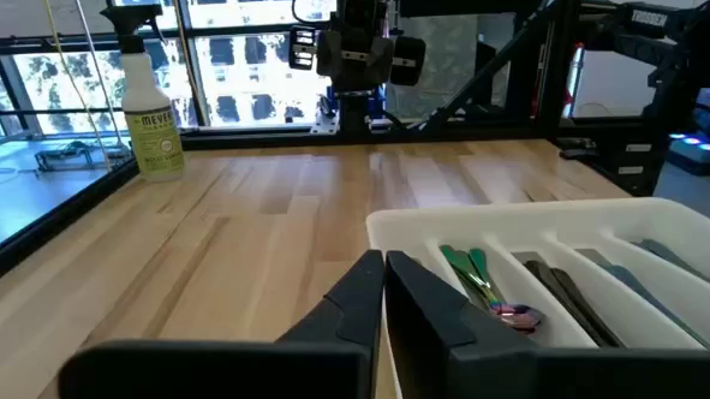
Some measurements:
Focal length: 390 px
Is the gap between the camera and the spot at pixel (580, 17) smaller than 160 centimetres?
Yes
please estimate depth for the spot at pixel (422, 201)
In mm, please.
Roughly 531 millimetres
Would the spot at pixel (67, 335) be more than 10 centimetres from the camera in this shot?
Yes
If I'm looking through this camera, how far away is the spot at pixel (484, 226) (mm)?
Roughly 407 millimetres
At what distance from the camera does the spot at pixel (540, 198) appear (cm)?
Roughly 52 centimetres
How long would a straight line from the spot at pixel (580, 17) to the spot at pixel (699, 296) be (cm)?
Roughly 58 centimetres
